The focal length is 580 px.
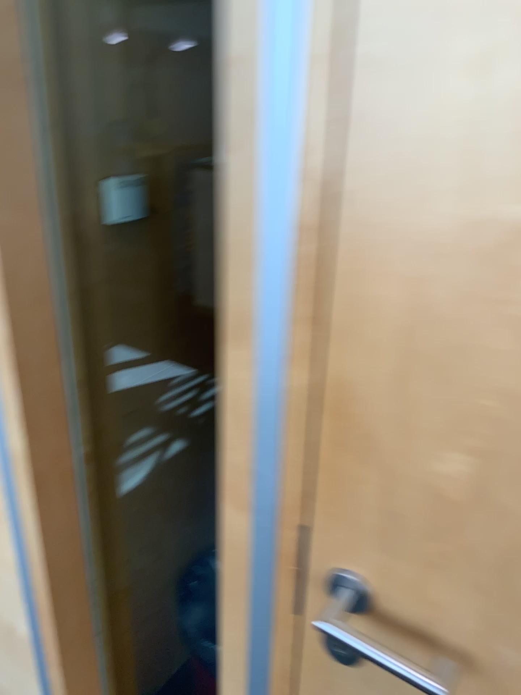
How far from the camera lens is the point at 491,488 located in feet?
1.70

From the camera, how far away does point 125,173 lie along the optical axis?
106 centimetres

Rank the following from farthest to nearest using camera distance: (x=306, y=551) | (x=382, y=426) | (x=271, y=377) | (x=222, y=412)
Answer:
(x=222, y=412)
(x=306, y=551)
(x=271, y=377)
(x=382, y=426)

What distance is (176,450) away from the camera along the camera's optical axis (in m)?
1.46

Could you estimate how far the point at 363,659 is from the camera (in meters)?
0.66

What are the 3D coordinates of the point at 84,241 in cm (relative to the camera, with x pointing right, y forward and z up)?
(-31, 100, 17)

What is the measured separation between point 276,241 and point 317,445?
0.22 metres

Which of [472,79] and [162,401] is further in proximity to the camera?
[162,401]

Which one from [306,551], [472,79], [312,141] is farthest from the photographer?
[306,551]

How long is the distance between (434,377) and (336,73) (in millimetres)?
276

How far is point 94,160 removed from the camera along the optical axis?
3.32 feet

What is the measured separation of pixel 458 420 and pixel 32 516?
85 cm

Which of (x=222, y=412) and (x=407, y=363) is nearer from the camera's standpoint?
(x=407, y=363)

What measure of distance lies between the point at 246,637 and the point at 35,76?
90 centimetres

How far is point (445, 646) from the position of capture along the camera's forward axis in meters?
0.61

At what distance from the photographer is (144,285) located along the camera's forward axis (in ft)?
3.99

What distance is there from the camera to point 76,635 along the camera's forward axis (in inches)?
48.3

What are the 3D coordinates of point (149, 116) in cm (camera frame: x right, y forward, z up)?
(-20, 107, 41)

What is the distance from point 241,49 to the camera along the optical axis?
44.8 inches

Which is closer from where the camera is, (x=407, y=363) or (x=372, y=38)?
(x=372, y=38)

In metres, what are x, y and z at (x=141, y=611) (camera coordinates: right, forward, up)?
(-0.30, 1.47, -0.69)

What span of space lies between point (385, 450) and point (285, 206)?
0.85ft

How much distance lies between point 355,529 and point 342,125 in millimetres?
414
